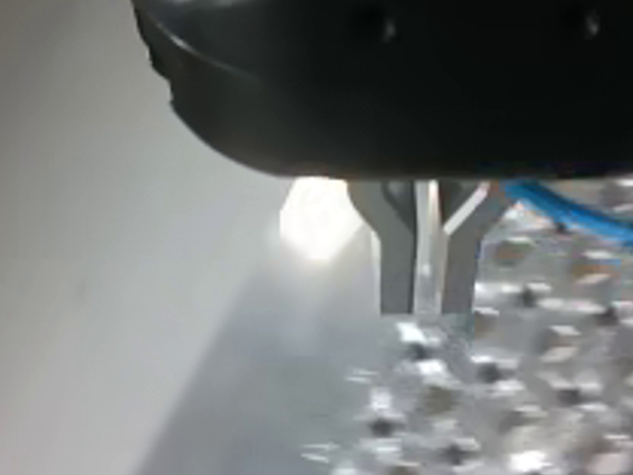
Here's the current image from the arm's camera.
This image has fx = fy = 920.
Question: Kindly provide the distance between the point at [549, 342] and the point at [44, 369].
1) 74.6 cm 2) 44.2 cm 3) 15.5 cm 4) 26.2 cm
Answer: 3) 15.5 cm

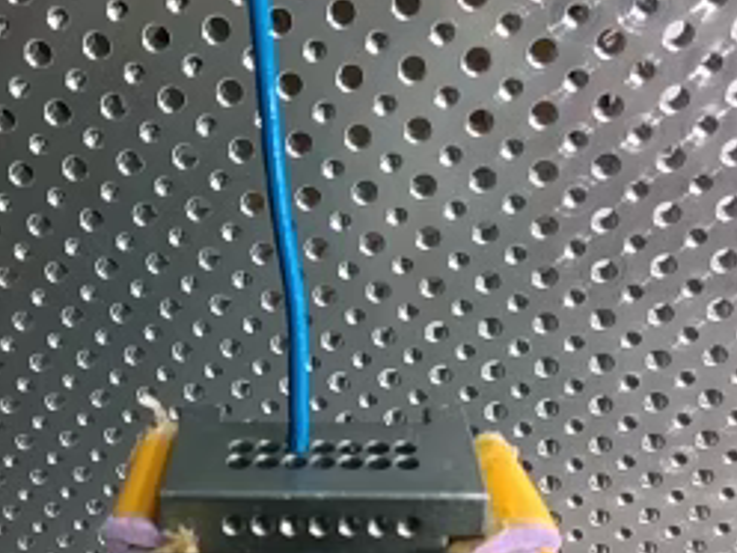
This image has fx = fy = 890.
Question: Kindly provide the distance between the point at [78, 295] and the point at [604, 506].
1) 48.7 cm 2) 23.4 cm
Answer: 2) 23.4 cm

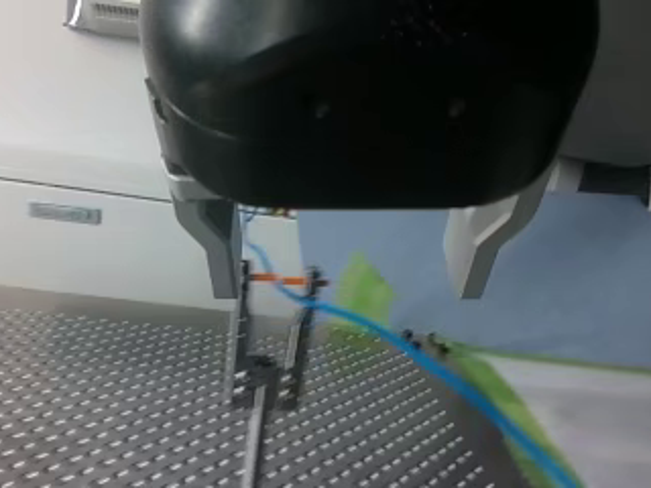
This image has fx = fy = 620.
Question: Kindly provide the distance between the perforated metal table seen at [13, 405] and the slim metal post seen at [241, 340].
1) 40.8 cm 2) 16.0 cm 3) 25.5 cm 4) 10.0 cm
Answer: 3) 25.5 cm

